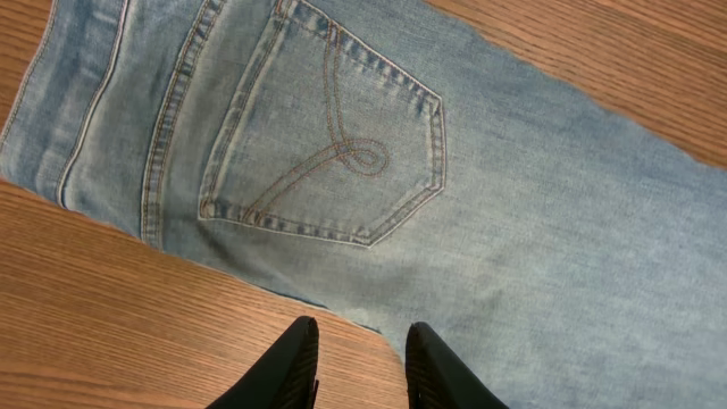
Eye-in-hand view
Depth estimate for point 453,342, please. [centimetres]
Answer:
~29.2 cm.
what is distance of point 384,135 to the camera
[centimetres]
Answer:
~25.3 cm.
Tell me which of point 103,74 and point 84,325 is more distant from the lens.
Answer:
Point 84,325.
What's the distance from my viewpoint to point 301,46? [centimetres]
Answer:
~23.8 cm.
